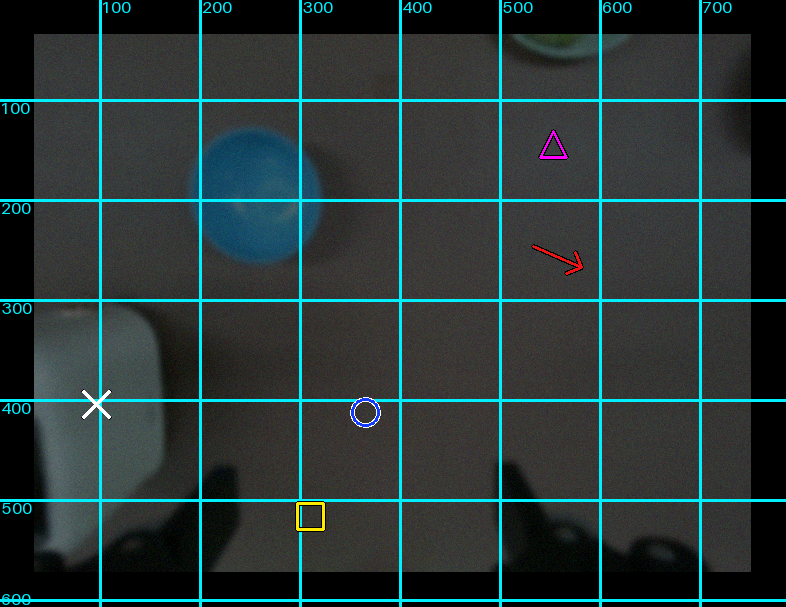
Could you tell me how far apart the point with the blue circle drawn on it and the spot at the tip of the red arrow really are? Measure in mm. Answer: 320 mm
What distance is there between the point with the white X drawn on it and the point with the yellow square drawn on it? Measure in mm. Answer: 310 mm
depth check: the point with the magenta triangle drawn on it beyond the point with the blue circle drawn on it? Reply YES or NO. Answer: NO
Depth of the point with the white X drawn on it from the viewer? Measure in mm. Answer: 424 mm
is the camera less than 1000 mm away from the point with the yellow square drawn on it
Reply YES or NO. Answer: YES
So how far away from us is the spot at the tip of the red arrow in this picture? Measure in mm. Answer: 514 mm
